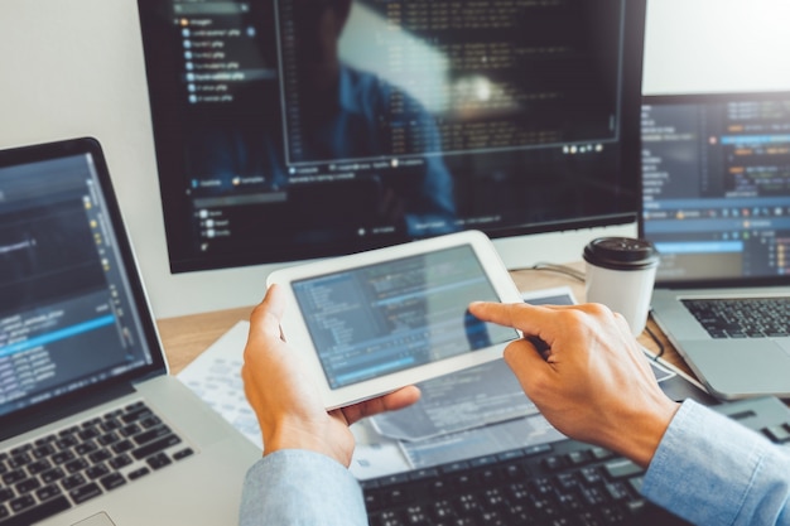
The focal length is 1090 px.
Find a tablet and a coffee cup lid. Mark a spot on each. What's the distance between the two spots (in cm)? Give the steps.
Tablet: at (394, 314), depth ~ 101.5 cm
Coffee cup lid: at (621, 254), depth ~ 109.5 cm
Gap across the image ~ 23.5 cm
Depth gap = 109.5 - 101.5 = 8.0 cm
Distance = sqrt(gap across the image**2 + depth gap**2) = sqrt(23.5**2 + 8.0**2) = 24.8 cm
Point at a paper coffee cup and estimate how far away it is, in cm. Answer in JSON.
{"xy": [621, 276], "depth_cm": 110.2}
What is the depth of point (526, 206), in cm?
114.7
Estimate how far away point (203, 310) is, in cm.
124.2
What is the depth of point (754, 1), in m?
1.276
